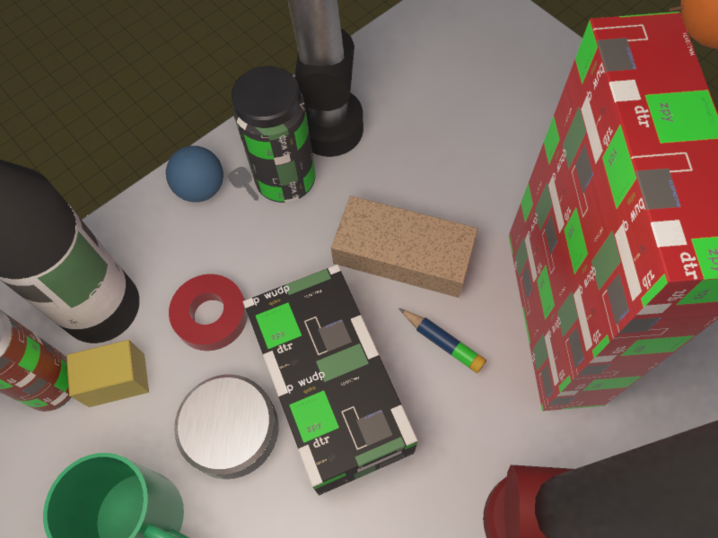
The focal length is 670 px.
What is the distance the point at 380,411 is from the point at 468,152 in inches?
12.26

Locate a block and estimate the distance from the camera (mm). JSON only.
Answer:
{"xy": [107, 373], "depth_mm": 573}

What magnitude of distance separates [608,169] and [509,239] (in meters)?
0.267

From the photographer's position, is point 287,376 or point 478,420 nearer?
point 287,376

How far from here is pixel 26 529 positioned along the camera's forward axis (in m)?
0.564

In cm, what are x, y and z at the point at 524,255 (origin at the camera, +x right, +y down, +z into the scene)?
(15.1, -1.2, 61.0)

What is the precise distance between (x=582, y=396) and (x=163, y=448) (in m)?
0.363

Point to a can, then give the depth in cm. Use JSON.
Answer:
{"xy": [226, 427], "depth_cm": 56.0}

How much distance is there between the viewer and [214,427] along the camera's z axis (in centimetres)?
56.1

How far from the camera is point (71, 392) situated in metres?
0.567

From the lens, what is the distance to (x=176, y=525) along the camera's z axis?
0.547 m

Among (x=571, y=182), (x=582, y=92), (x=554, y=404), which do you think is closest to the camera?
(x=582, y=92)

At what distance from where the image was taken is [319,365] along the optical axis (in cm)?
55.3

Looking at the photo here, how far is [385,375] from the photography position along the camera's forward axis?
548mm

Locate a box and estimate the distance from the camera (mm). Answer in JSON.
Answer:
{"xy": [620, 213], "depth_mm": 386}

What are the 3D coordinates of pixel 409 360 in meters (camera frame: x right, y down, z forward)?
(0.047, 0.084, 0.617)

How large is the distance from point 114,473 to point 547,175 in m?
0.425

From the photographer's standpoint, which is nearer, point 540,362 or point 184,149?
point 540,362

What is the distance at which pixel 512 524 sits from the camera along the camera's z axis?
0.462 m

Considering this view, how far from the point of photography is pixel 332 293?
0.580 m
